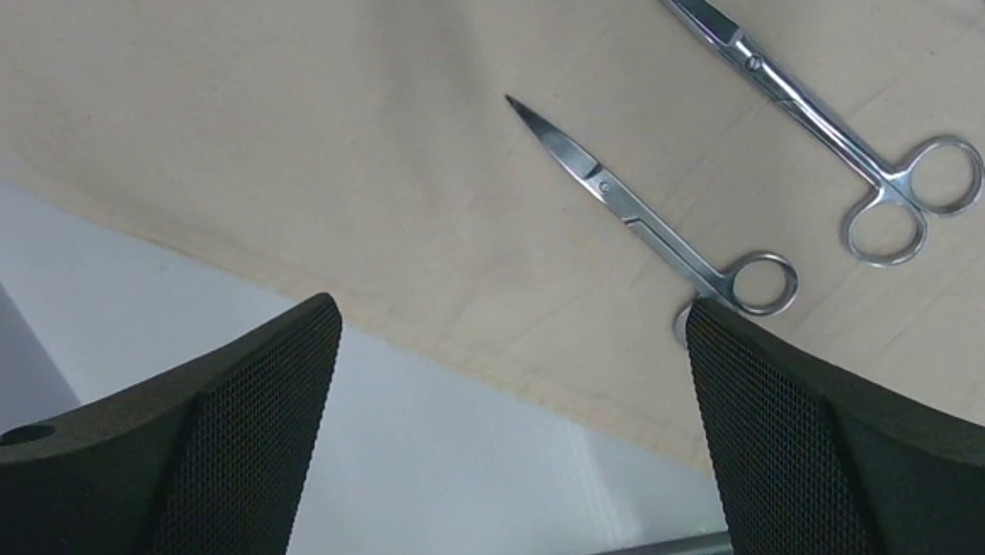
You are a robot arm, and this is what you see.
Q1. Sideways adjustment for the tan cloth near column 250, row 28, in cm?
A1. left by 9.0 cm

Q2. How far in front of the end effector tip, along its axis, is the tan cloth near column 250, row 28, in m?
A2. 0.113 m

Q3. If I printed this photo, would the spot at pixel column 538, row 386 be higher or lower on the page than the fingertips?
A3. lower

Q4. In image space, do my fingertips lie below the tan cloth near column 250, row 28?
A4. yes

